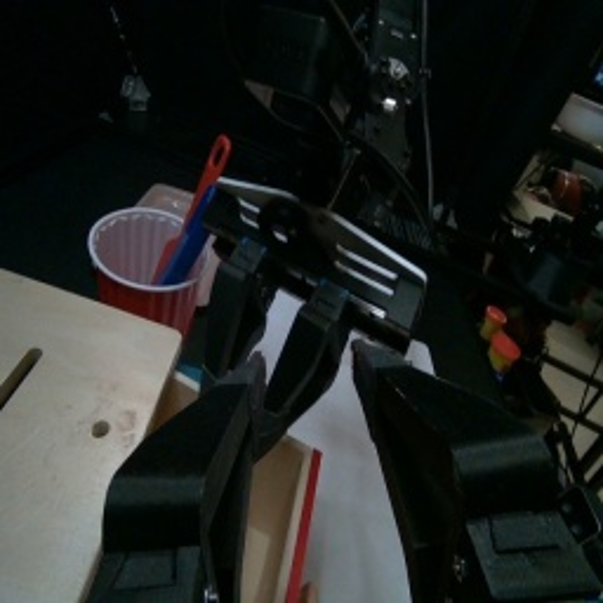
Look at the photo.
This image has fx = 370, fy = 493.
the spot at (568, 27) depth estimate:
0.621 metres
the spot at (213, 130) z distance from camera:
0.736 metres
camera-to-spot at (118, 260) distance:
0.313 metres
depth to the spot at (85, 283):
0.398 metres
